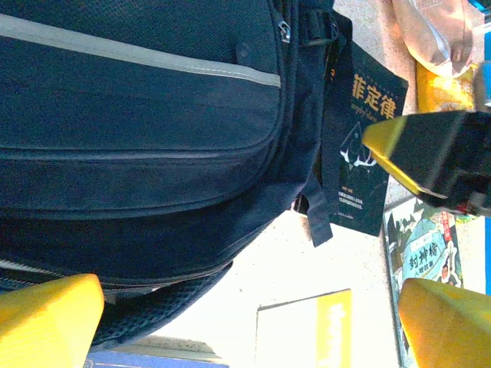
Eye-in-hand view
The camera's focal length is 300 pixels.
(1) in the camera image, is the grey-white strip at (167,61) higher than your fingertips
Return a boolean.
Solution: True.
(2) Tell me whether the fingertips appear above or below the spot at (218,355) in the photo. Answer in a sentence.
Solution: In the photo, the fingertips are above the spot at (218,355).
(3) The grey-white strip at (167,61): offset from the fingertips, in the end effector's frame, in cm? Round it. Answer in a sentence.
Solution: The hand-frame displacement from the fingertips to the grey-white strip at (167,61) is 5 centimetres left, 6 centimetres up and 11 centimetres forward.
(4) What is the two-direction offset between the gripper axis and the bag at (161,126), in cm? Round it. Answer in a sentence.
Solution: To center the bag at (161,126) on the tool axis, the gripper moves 5 centimetres left and 3 centimetres up.
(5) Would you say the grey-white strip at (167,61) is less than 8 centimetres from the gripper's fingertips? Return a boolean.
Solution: false
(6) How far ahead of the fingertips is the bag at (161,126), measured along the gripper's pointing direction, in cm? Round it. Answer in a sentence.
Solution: The along-axis distance from the fingertips to the bag at (161,126) works out to 9 centimetres.
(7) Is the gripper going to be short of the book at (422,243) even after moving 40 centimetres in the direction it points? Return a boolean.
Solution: false
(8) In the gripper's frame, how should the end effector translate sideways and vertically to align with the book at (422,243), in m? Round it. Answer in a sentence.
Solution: The alignment correction needed for the book at (422,243) in the gripper's own frame is 0.26 metres right and 0.21 metres down.
